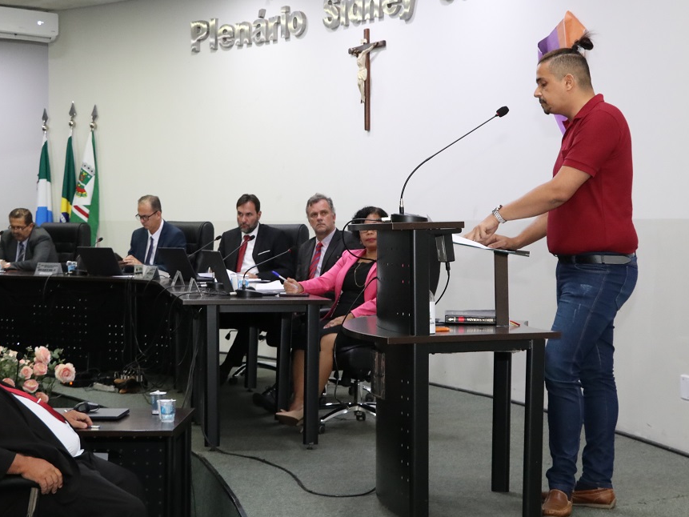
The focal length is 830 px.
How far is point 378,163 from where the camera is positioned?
5.80 metres

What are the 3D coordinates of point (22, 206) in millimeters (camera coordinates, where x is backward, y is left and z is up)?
(-8673, 3332, 544)

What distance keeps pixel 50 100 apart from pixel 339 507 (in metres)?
6.74

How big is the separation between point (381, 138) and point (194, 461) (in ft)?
9.57

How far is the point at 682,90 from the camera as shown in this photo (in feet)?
12.1

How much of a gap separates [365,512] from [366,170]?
3.43m

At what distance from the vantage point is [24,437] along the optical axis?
2.21m

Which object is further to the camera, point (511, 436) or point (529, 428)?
point (511, 436)

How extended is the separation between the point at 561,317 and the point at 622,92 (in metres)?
1.81

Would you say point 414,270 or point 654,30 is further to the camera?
point 654,30

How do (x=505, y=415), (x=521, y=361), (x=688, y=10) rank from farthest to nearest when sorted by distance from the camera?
(x=521, y=361) → (x=688, y=10) → (x=505, y=415)

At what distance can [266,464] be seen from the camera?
136 inches

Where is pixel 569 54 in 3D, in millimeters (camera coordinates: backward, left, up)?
(-2680, -731, 665)

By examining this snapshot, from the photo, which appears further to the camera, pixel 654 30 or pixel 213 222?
pixel 213 222

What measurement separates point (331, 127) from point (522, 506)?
394cm

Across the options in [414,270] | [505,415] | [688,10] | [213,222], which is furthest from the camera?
[213,222]

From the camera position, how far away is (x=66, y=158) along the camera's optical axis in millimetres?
8125

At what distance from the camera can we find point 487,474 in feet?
10.7

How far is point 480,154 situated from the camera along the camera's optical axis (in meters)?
5.03

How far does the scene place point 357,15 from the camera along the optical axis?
5.99 meters

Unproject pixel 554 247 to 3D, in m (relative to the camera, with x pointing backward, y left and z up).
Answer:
(-2.76, -0.70, 0.04)

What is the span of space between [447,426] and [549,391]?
4.97 feet

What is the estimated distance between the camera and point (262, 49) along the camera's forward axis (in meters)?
6.80
